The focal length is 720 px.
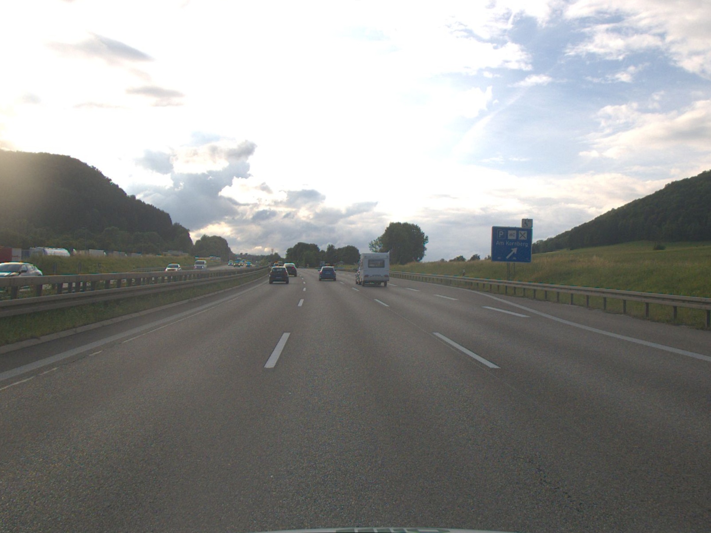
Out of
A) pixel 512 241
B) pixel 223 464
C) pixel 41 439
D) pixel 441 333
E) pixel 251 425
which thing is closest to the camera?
pixel 223 464

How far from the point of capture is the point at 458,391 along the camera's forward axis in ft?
29.7

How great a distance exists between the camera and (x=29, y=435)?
260 inches

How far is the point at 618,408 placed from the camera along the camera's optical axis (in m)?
7.92

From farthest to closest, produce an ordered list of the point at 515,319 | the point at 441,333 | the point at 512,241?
the point at 512,241 > the point at 515,319 > the point at 441,333

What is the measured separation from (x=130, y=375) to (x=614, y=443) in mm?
6753

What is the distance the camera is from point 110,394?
874 cm

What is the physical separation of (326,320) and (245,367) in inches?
381

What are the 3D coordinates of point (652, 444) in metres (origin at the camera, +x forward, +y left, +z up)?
(6.27, -2.59, -1.48)

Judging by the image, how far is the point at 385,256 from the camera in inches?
2135

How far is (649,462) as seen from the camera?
18.5 feet

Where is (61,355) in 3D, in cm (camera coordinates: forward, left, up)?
(1252, 513, -148)

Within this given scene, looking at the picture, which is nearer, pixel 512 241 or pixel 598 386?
pixel 598 386

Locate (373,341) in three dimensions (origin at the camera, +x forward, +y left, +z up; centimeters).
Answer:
(1508, -38, -150)

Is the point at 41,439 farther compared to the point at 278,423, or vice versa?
the point at 278,423

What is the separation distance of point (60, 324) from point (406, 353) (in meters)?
8.37

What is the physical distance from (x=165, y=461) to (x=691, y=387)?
22.3 feet

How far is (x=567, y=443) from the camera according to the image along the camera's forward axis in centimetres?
641

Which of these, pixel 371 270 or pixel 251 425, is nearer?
pixel 251 425

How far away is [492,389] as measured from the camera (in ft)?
30.0

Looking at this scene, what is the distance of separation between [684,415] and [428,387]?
119 inches

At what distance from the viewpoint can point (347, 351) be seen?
13232mm

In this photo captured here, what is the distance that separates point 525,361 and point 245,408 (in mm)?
5755
